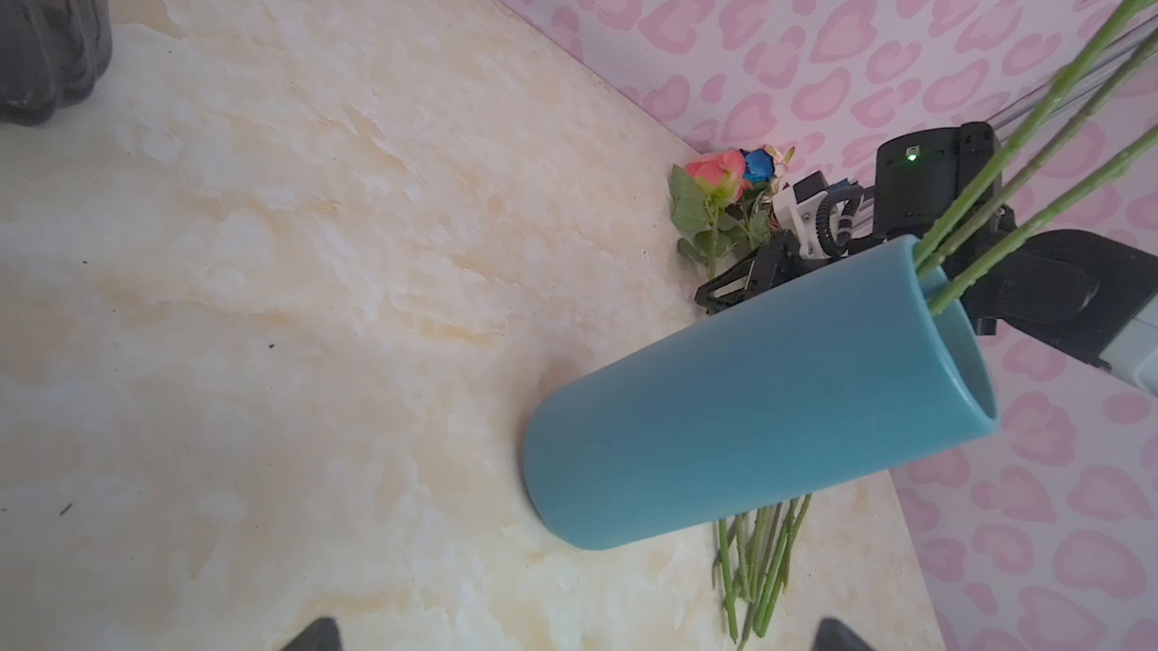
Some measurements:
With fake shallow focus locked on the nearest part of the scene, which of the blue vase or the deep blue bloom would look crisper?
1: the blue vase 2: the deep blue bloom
1

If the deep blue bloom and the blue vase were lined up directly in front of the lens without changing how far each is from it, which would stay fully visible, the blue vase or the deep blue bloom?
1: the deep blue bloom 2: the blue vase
2

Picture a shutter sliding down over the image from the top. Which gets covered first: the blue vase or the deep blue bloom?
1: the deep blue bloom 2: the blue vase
1

